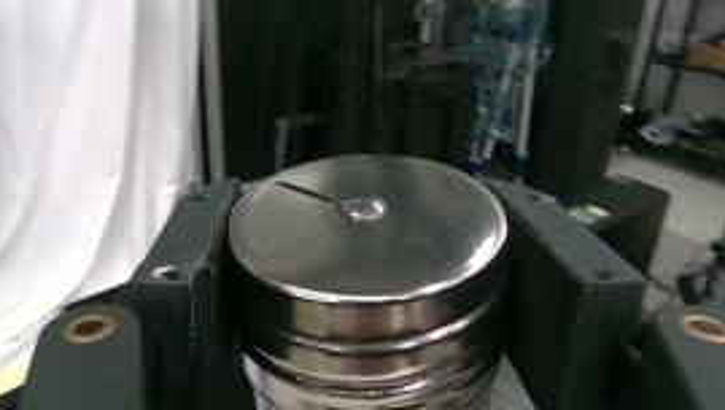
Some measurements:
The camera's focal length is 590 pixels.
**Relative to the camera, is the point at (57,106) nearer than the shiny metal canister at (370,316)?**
No.

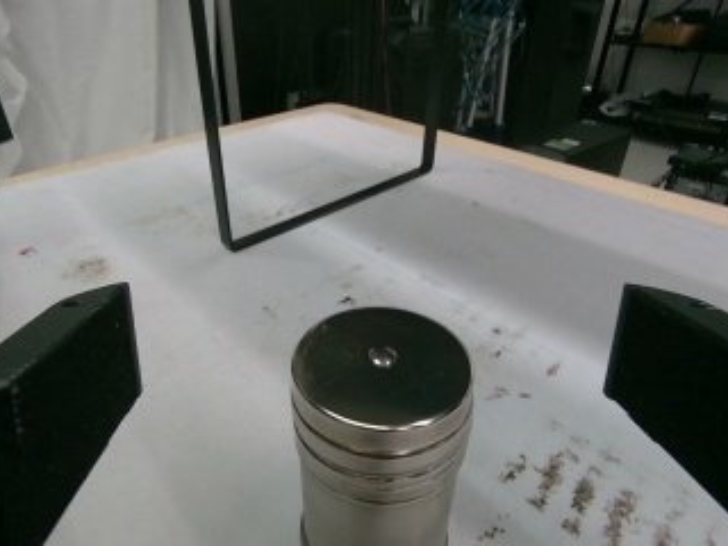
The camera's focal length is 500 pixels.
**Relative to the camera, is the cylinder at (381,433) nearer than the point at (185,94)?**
Yes.

